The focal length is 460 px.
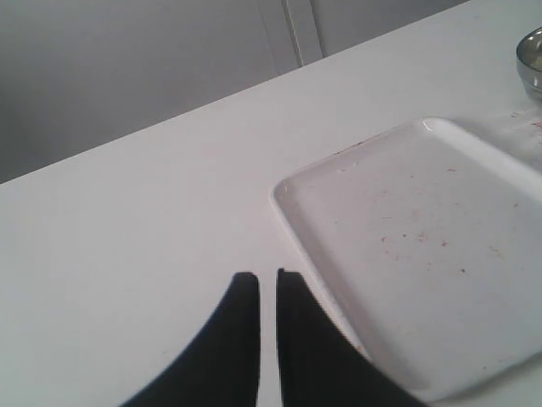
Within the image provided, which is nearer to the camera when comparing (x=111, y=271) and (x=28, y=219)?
(x=111, y=271)

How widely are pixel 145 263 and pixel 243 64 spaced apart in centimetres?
58.3

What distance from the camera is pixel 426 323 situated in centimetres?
37.0

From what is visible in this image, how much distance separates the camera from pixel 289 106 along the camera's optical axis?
0.641 metres

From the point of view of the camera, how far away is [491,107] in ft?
1.709

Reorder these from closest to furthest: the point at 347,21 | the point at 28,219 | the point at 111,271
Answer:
the point at 111,271 → the point at 28,219 → the point at 347,21

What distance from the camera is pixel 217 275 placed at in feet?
1.481

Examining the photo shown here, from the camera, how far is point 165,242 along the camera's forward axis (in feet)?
1.652

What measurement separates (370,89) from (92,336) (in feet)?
1.461

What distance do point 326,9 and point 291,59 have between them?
11.9 centimetres

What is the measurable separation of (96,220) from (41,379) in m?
0.197

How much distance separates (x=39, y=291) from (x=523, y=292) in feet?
1.520

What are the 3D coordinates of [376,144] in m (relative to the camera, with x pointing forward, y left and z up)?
(0.518, -0.118, 0.065)

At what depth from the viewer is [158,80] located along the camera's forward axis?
92.5 cm

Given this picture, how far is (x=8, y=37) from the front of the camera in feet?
2.634

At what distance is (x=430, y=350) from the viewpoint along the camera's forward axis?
35.6 centimetres

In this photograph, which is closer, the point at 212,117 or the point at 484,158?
the point at 484,158

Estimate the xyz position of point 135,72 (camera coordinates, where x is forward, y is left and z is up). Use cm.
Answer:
(90.0, 26.7, 25.8)

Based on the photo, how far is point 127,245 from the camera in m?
0.515

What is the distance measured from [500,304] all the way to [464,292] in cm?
2.6

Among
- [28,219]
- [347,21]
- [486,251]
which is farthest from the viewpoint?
[347,21]

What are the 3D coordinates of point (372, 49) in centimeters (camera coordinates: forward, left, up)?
(70.2, -15.5, 23.4)
